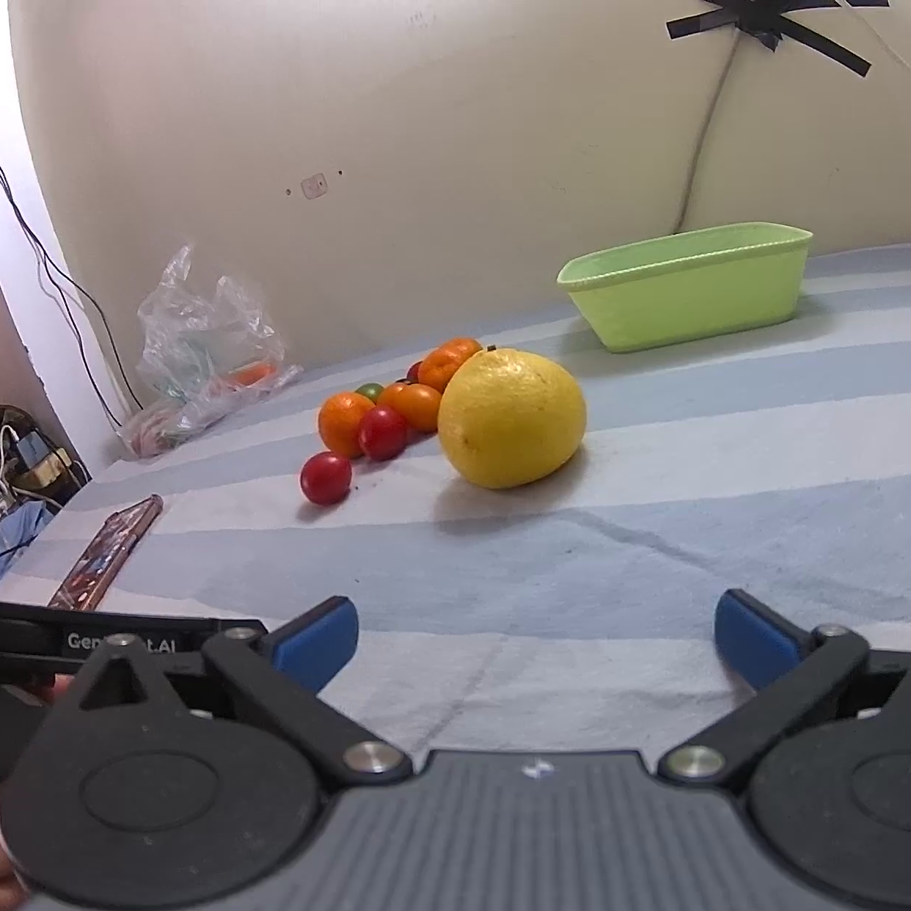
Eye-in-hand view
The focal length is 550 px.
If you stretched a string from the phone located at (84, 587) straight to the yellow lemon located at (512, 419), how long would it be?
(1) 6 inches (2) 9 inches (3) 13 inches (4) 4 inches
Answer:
(3)
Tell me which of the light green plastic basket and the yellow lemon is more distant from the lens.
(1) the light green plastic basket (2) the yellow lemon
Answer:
(1)
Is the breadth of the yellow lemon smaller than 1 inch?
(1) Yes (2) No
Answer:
(2)
